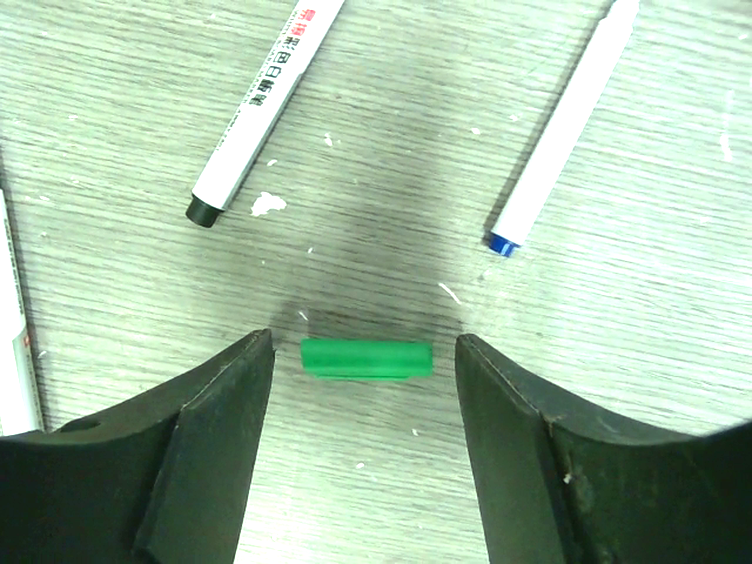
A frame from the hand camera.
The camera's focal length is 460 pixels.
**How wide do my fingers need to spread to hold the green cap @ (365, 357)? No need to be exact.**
Close to 13 mm.

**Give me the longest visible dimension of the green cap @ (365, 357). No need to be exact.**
Around 42 mm, longest side.

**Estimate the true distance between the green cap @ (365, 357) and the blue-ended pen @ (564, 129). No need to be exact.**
~90 mm

